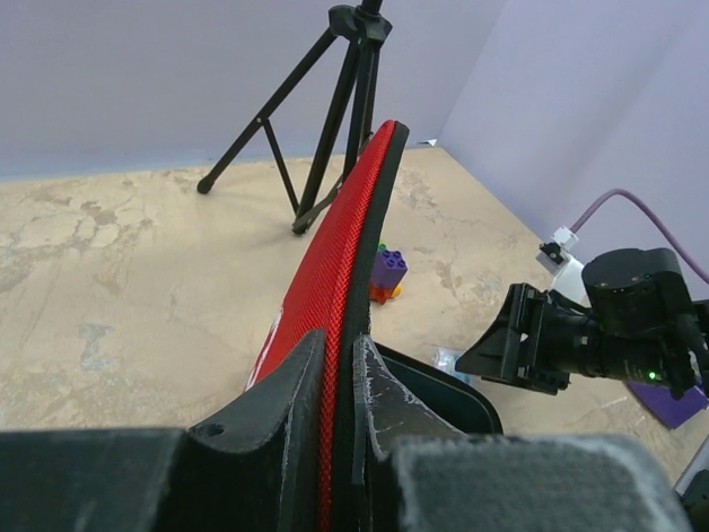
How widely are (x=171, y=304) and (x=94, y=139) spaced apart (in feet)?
0.89

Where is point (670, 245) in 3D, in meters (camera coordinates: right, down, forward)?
(0.507, -0.033, 0.690)

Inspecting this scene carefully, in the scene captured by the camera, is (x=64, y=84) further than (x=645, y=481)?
Yes

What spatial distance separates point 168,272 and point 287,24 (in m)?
0.38

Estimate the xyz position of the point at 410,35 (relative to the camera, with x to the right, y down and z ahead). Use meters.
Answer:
(0.098, -0.402, 0.764)

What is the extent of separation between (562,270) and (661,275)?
134 millimetres

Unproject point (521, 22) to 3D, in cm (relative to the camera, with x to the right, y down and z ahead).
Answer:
(31.1, -45.5, 81.1)

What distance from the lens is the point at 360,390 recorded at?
9.5 cm

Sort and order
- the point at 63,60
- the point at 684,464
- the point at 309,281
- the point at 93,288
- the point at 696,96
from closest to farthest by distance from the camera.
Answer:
1. the point at 309,281
2. the point at 93,288
3. the point at 63,60
4. the point at 684,464
5. the point at 696,96

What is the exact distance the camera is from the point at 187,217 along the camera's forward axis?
58.0 cm

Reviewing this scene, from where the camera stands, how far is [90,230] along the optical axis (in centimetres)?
51.5

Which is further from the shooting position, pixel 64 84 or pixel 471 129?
pixel 471 129

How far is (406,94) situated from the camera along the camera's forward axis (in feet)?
2.82

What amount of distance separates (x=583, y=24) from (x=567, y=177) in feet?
0.84

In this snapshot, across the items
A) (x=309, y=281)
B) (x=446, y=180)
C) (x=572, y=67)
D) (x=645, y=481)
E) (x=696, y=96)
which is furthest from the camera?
(x=446, y=180)

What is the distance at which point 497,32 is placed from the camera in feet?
2.80

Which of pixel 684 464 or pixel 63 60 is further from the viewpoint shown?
pixel 684 464

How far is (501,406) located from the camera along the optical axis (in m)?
0.53

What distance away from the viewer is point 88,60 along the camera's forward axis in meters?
0.52

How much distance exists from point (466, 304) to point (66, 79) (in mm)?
586

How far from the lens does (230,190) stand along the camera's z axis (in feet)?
2.12

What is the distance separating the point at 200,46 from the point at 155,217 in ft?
0.76

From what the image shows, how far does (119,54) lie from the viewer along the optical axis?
0.53 m
